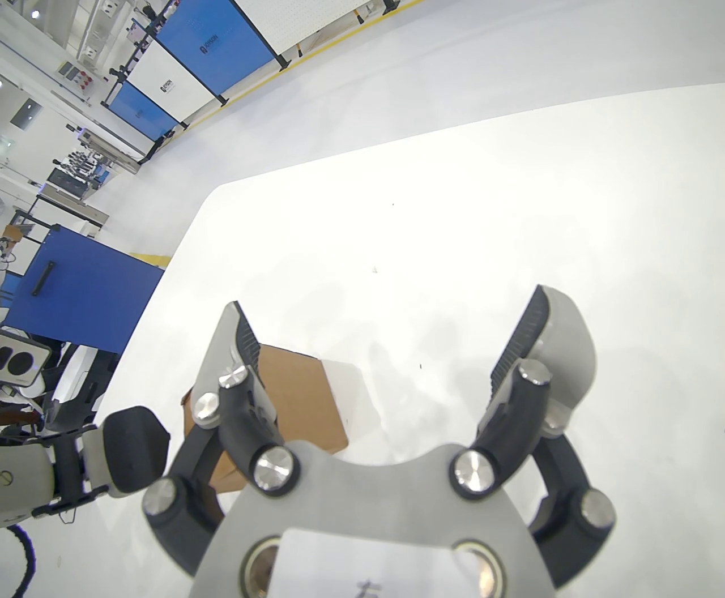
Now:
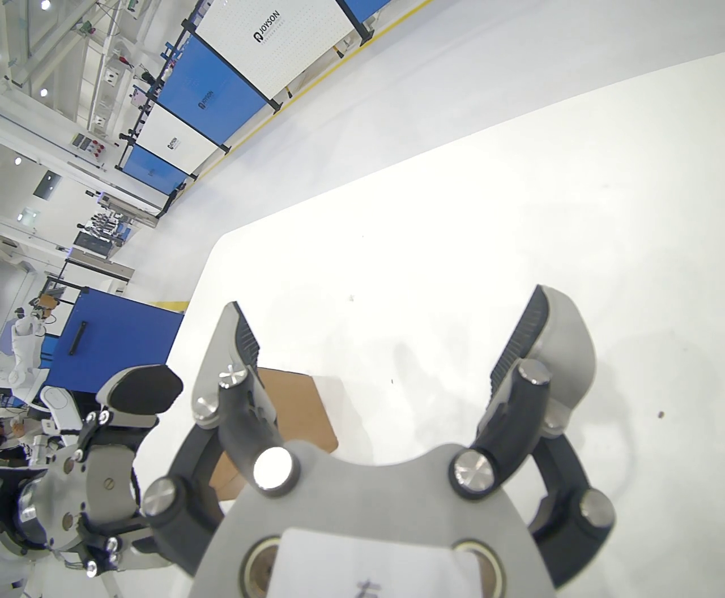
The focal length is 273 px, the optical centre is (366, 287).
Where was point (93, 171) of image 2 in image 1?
[77, 104]
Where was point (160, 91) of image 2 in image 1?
[160, 28]
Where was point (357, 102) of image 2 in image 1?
[372, 72]
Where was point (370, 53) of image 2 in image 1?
[391, 24]
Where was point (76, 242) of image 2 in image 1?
[49, 179]
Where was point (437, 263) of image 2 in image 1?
[486, 242]
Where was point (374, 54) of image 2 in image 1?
[395, 26]
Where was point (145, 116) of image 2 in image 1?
[139, 54]
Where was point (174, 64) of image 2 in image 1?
[179, 2]
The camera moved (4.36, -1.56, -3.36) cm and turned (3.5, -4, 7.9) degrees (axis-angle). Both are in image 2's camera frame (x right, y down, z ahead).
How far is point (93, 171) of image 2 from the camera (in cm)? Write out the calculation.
Match in image 1: (77, 104)
Lens distortion: too large to triangulate
Depth ≈ 387.8 cm
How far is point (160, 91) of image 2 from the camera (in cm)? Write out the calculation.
Match in image 1: (160, 28)
Lens distortion: too large to triangulate
Depth ≈ 309.5 cm
